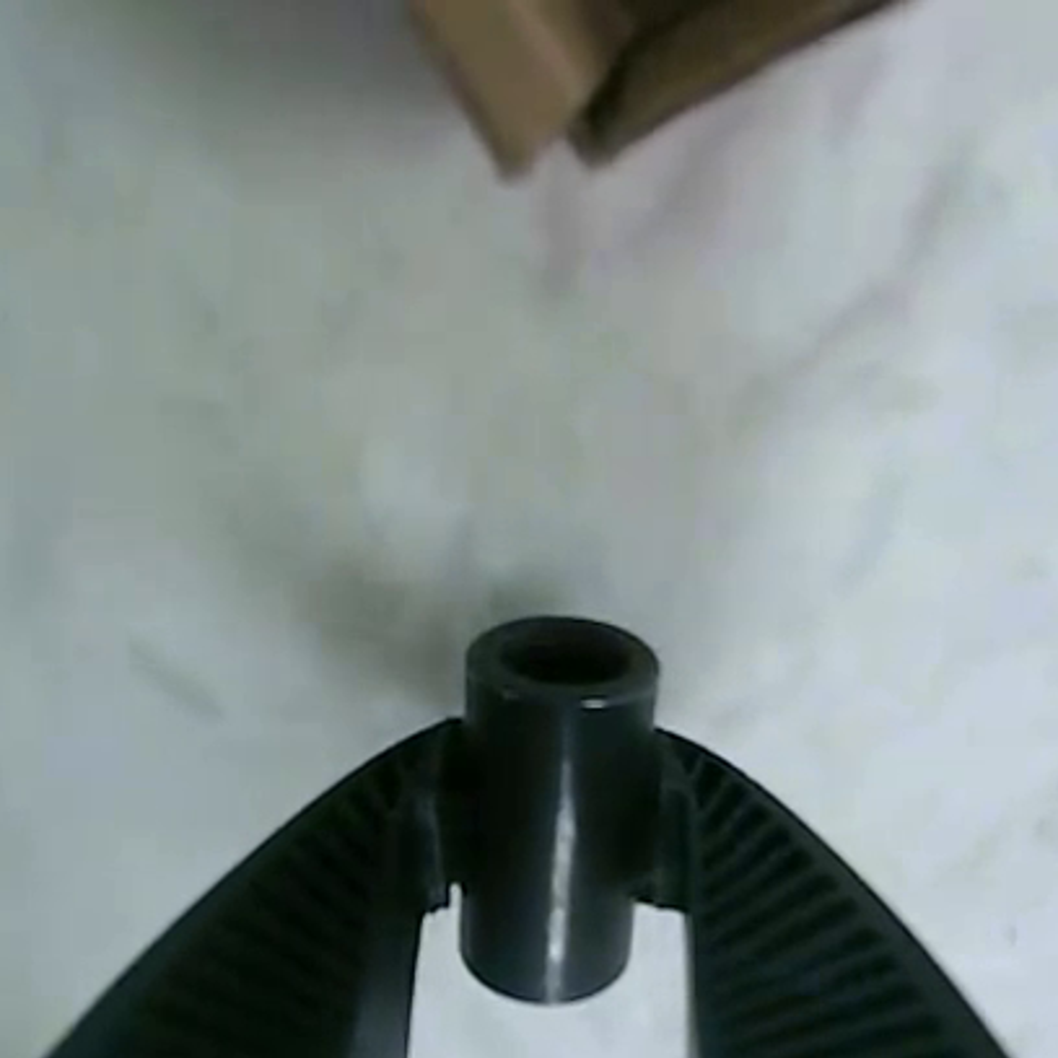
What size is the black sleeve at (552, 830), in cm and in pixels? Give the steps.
True span ≈ 4.0 cm
Edges: (542, 1002), (566, 618)
Span in pixels = sqrt((566 - 542)^2 + (1002 - 618)^2) = 385 px
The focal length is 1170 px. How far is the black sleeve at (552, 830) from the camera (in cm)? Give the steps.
Distance = focal length * true span / span in pixels = 1170 * 4.0 / 385 = 12.2 cm
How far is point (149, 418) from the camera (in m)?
0.123
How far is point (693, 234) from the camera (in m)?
0.113
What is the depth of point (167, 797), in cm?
14.3
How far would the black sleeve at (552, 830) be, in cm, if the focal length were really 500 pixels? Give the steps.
Distance = focal length * true span / span in pixels = 500 * 4.0 / 385 = 5.2 cm
